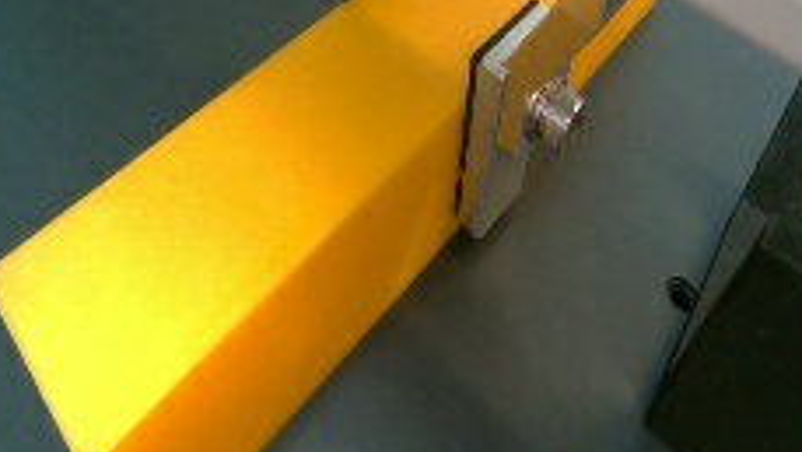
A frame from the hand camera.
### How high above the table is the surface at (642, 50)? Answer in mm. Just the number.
0

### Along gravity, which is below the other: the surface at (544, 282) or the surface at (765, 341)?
surface at (544, 282)

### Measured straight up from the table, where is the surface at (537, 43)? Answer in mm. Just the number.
49

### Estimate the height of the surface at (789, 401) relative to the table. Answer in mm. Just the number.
29

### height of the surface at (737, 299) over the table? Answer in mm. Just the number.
39

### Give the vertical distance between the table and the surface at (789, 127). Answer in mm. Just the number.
20

